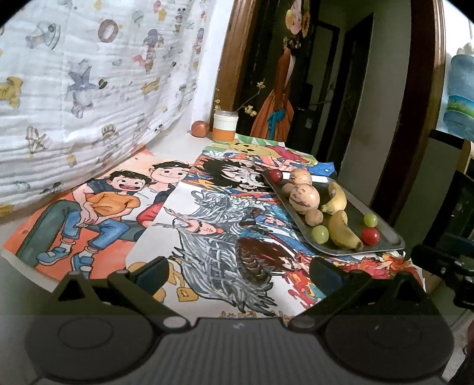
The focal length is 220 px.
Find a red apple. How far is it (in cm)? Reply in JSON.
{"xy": [200, 128], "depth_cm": 72.7}
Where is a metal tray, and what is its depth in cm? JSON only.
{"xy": [385, 233], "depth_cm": 33.9}
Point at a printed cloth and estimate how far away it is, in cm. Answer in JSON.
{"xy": [88, 88], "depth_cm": 20.1}
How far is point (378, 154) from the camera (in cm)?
121.9
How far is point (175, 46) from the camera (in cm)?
37.3
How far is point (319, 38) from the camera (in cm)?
200.1
